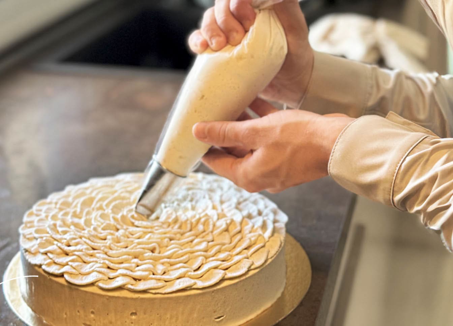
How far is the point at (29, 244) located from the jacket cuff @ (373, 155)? 38.7 centimeters
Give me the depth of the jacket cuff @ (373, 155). 82.8 centimeters
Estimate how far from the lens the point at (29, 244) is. 93.3 centimeters
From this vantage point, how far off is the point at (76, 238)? 93.1 centimeters
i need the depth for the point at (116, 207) 99.9 centimeters
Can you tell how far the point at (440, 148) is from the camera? 80.7 centimeters
